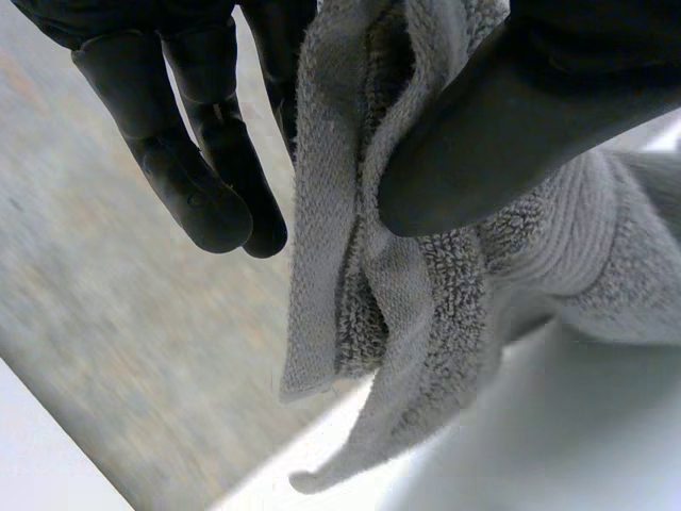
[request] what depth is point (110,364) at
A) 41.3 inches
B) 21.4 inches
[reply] B)
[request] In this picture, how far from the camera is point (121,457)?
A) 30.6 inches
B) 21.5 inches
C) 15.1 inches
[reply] B)
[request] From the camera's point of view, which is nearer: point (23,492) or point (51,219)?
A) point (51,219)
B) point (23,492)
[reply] B)
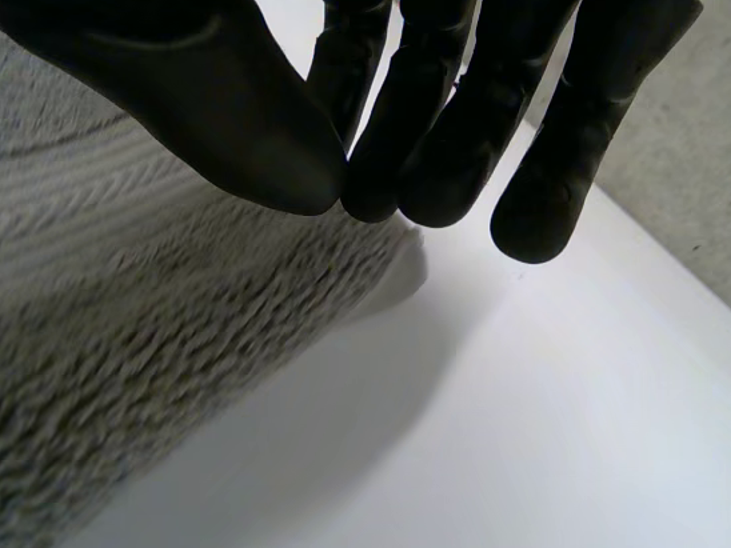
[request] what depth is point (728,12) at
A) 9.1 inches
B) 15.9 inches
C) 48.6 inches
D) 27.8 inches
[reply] B)
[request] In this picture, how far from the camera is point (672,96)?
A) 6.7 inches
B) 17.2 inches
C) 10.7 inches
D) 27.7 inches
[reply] B)
